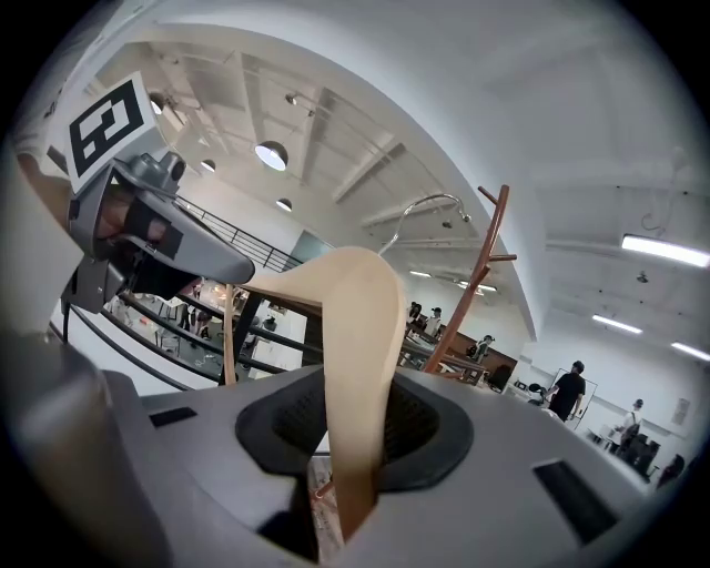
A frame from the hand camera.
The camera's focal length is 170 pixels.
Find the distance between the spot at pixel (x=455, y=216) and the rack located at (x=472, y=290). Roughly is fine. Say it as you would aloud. Three hundred seventy-four centimetres
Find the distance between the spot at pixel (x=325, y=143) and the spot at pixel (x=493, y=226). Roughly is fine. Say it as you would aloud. Four hundred twenty-four centimetres
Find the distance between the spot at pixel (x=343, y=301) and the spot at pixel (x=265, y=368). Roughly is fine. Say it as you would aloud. Ninety centimetres
